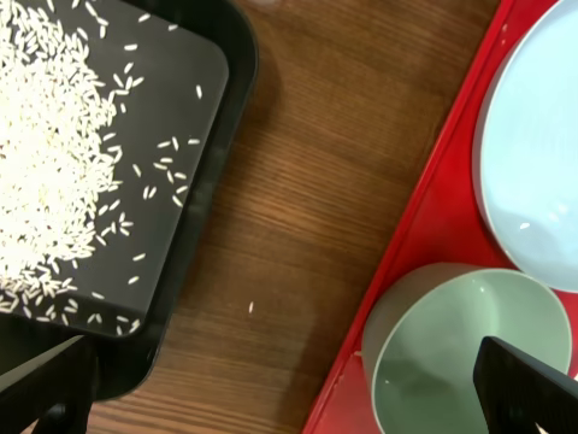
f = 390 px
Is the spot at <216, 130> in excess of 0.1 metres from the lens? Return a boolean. True
